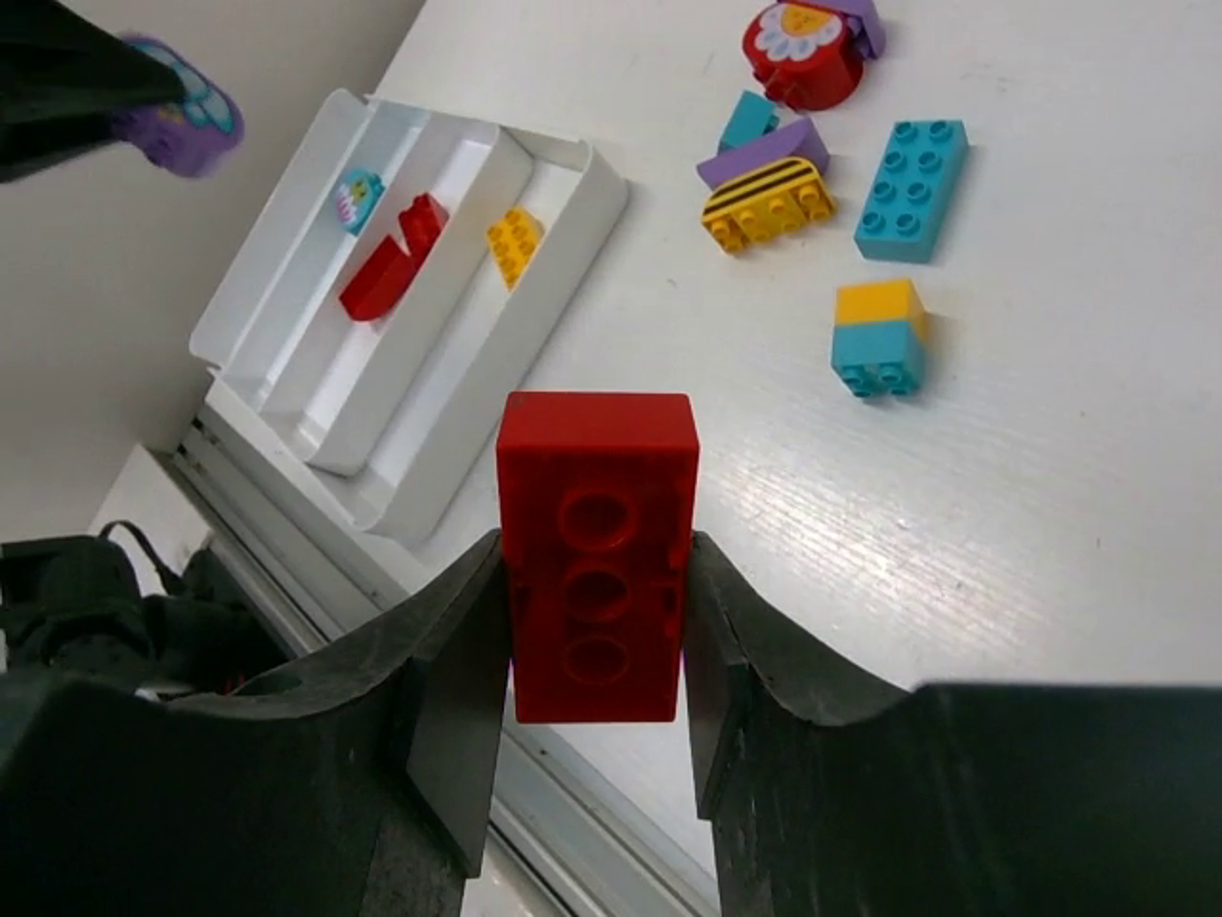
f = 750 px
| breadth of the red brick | 30 mm. |
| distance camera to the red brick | 122 mm. |
